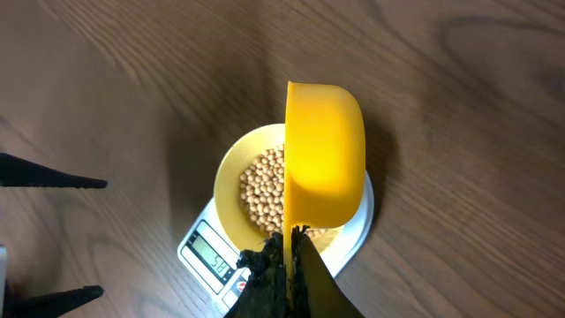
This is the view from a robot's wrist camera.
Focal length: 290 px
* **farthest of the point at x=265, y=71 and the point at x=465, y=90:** the point at x=265, y=71
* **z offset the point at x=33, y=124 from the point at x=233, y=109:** 10.6 centimeters
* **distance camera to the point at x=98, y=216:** 39.9 centimeters
